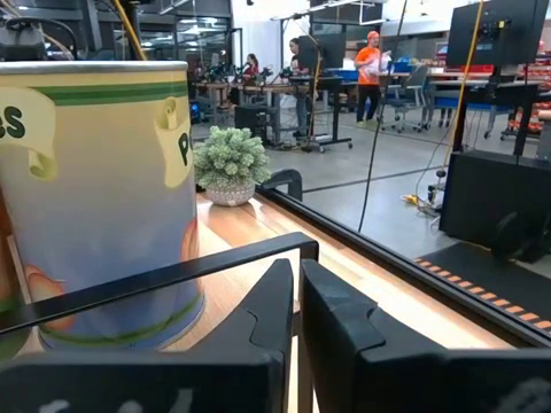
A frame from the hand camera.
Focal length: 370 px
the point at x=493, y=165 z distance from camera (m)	2.24
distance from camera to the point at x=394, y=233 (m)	2.69
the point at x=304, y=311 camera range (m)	0.09
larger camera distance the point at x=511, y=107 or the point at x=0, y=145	point at x=511, y=107
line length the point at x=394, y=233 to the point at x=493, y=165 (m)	0.76
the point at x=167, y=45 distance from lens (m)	5.11
